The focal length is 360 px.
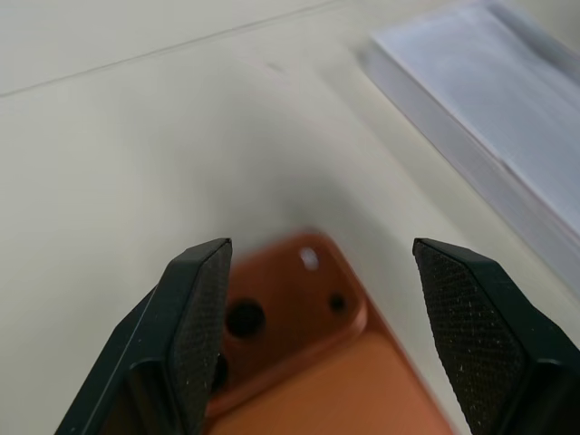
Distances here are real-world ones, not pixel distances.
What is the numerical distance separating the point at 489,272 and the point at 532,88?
0.224 metres

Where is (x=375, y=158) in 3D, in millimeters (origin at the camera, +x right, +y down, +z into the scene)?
(48, -34, 199)

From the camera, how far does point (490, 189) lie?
193 millimetres

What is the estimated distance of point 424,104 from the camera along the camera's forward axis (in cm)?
22.1

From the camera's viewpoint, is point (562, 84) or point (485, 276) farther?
point (562, 84)

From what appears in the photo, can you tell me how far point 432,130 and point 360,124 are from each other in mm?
43

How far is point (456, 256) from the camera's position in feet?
0.269

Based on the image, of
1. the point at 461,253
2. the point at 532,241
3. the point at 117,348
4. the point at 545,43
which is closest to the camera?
the point at 117,348

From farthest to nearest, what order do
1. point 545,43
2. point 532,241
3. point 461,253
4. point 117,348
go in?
point 545,43, point 532,241, point 461,253, point 117,348

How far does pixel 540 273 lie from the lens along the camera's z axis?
17.4 centimetres

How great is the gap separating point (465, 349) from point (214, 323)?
2.10 inches

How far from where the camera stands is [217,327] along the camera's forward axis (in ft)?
0.272

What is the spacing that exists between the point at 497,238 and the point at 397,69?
0.417ft

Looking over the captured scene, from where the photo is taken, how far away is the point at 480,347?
0.067m

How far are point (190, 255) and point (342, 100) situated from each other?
166mm

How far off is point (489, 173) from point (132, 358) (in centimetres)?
20.2

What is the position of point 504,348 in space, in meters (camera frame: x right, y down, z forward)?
(0.037, 0.022, 0.061)

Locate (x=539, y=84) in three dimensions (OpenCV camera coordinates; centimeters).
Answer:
(16.8, -9.1, 23.7)

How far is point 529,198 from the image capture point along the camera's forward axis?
0.192 meters

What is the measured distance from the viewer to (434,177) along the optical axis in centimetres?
19.5

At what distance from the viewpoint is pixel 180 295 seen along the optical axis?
0.068m

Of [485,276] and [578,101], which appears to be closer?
[485,276]
